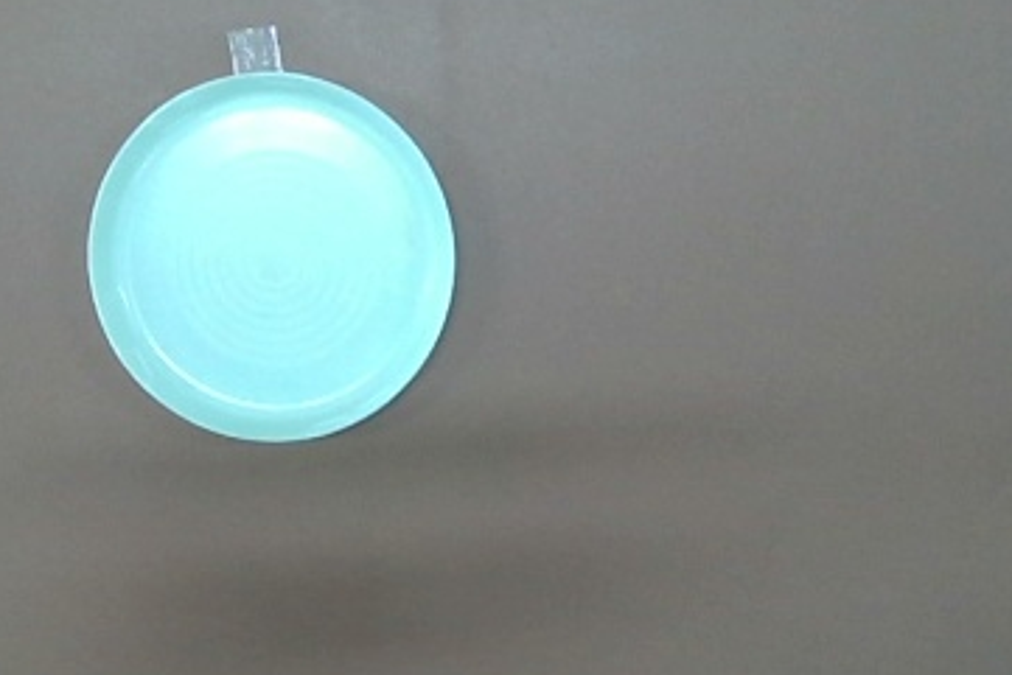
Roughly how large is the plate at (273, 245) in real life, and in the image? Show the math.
Real size: about 18.6 cm
Edges: (270, 74), (270, 441)
Apparent size = 441 - 74 = 367 px
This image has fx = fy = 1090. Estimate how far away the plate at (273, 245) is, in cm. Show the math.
Distance from the camera = focal length * real size / apparent size = 1090 * 18.6 / 367 = 55.2 cm
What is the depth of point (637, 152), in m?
0.547
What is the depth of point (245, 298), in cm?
56.4
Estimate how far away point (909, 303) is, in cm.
55.5
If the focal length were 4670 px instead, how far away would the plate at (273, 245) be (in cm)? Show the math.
Distance from the camera = focal length * real size / apparent size = 4670 * 18.6 / 367 = 236.7 cm
